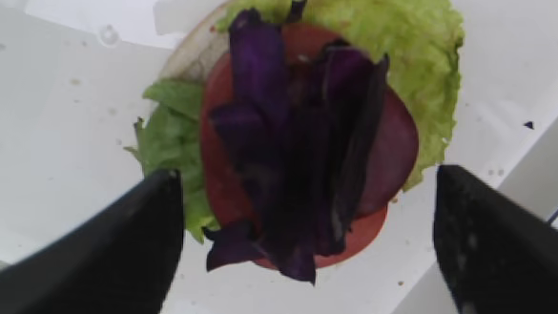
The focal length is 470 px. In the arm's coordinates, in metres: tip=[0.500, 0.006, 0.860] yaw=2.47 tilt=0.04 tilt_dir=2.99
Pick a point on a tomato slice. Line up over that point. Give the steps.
Tomato slice: pixel (378, 161)
Going straight down, the gripper lands at: (307, 174)
Gap right in the picture ≈ 0.025 m
Gap up in the picture ≈ -0.007 m (as if seen from straight overhead; perspective puts the point's pixel above the landing spot)
Picture right, in the arm's axes = (cos(yaw), sin(yaw)) = (cos(2.47), sin(2.47)) = (-0.783, 0.622)
Picture up, in the arm's axes = (-sin(yaw), cos(yaw)) = (-0.622, -0.783)
Move = gap right * picture right + gap up * picture up = 0.025 * (-0.783, 0.622) + (-0.007) * (-0.622, -0.783) = (-0.015, 0.021) m
New position = tip + move = (0.500, 0.006) + (-0.015, 0.021) = (0.485, 0.027) m
Length of the move = sqrt((-0.015)^2 + 0.021^2) = 0.026 m
Lined up before the move (within 0.02 m)? 0.026 >= 0.02, so no
